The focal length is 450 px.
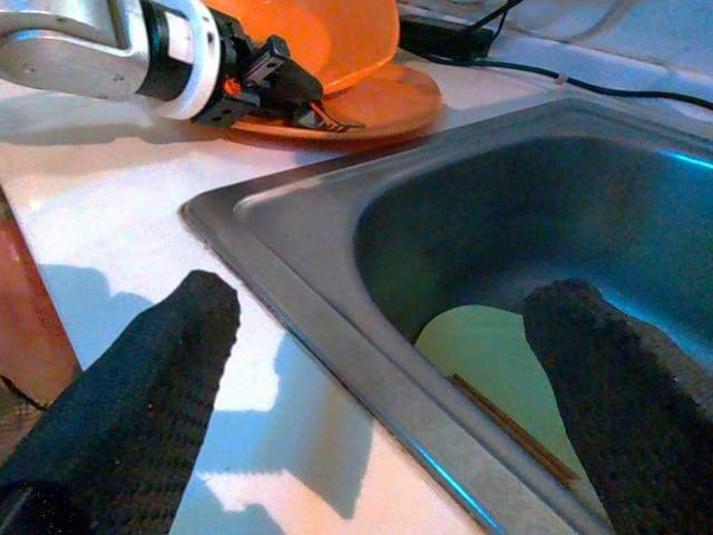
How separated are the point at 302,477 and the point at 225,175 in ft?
0.619

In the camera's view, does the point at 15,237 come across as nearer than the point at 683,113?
Yes

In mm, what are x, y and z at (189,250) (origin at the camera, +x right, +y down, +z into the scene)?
(-75, -4, 203)

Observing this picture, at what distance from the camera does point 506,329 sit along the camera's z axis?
40.3 cm

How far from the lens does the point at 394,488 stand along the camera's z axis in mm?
123

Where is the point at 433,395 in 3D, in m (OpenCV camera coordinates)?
(0.026, 0.046, 0.150)

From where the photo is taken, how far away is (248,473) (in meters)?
0.124

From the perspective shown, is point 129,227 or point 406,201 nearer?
point 129,227

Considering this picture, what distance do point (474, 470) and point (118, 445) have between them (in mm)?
103

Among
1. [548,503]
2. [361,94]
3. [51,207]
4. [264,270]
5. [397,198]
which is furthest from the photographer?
[361,94]

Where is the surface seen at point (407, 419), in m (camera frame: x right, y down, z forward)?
(0.016, 0.050, 0.139)

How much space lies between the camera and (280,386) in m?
0.148

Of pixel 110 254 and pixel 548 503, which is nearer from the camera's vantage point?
pixel 548 503

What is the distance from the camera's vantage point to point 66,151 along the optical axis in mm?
274

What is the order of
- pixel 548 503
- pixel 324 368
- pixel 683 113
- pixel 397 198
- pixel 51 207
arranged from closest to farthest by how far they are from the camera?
1. pixel 548 503
2. pixel 324 368
3. pixel 51 207
4. pixel 397 198
5. pixel 683 113

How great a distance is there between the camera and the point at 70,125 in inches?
12.02

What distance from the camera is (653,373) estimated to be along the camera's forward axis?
67mm

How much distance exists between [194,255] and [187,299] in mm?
123

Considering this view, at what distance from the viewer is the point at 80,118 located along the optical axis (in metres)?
0.315

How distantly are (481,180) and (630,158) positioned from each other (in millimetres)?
144

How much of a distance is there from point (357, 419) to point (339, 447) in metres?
0.011

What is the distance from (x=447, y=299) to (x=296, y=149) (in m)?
0.194

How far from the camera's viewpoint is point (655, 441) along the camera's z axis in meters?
0.067
